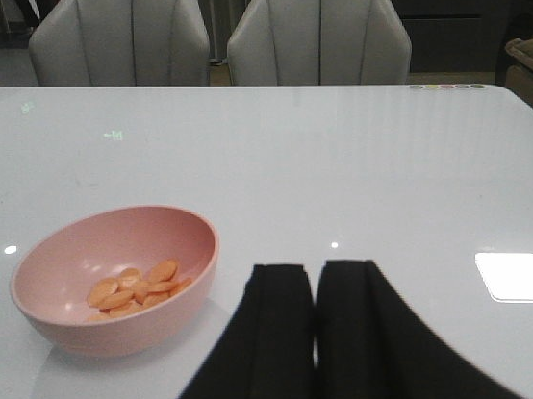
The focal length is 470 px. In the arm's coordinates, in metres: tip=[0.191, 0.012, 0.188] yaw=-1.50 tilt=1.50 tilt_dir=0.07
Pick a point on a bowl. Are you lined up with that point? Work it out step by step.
Bowl: pixel (123, 333)
Where the gripper would land if it went straight down: (315, 299)
Gap right in the picture ≈ -0.111 m
Gap up in the picture ≈ 0.113 m (measured parallel to the ground, though from here the point appears below the landing spot)
Picture right, in the arm's axes = (cos(yaw), sin(yaw)) = (cos(-1.50), sin(-1.50)) = (0.071, -0.997)
Picture up, in the arm's axes = (-sin(yaw), cos(yaw)) = (0.997, 0.071)
Move = gap right * picture right + gap up * picture up = -0.111 * (0.071, -0.997) + 0.113 * (0.997, 0.071) = (0.105, 0.119) m
New position = tip + move = (0.191, 0.012) + (0.105, 0.119) = (0.296, 0.131) m
Distance to move = sqrt(0.105^2 + 0.119^2) = 0.159 m
Lined up (within 0.02 m)? 0.159 >= 0.02, so no
